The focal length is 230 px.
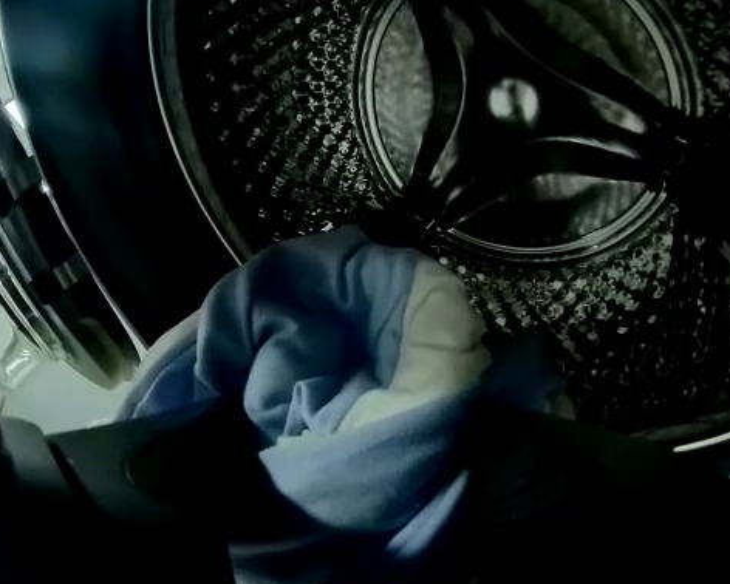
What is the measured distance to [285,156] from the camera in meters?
0.275

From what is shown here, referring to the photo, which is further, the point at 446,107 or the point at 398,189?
the point at 398,189

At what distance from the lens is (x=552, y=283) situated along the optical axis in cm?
28.8

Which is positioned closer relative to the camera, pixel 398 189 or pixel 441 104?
pixel 441 104

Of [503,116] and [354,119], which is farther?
[354,119]

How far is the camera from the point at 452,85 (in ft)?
0.829

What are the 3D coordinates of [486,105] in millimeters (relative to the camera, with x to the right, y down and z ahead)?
(168, -256, 253)

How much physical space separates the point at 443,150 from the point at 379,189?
0.128 m

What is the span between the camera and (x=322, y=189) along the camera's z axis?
0.326m

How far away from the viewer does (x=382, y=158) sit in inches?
15.32

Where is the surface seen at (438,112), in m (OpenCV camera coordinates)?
(0.109, -0.266, 0.290)

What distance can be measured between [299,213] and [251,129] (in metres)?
0.125

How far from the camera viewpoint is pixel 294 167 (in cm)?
28.8

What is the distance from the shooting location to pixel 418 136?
33.6cm

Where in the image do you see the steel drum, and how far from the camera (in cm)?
(529,133), 24.5 cm

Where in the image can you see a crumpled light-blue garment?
(341, 382)

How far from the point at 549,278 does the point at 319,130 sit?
40.4 centimetres

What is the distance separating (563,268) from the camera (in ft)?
0.995

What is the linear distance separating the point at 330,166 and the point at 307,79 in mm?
131
